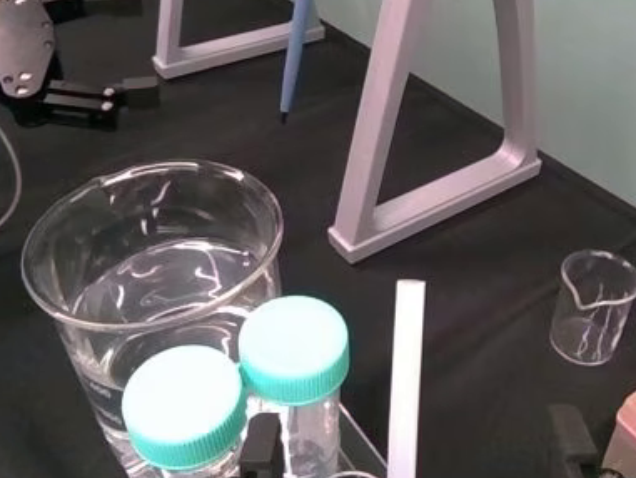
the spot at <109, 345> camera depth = 22.5cm.
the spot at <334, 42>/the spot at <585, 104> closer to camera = The spot at <334, 42>.
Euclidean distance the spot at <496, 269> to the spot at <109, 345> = 24.6cm.
